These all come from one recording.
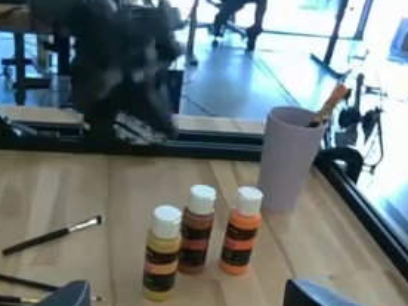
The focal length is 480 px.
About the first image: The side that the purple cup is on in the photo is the right.
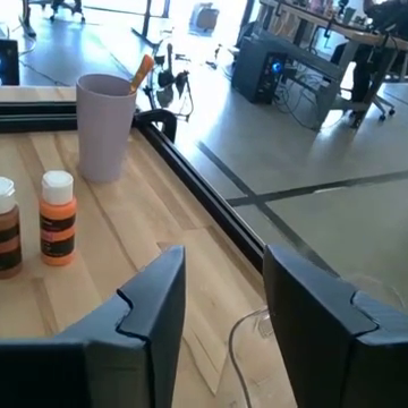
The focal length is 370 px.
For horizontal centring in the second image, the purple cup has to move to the right.
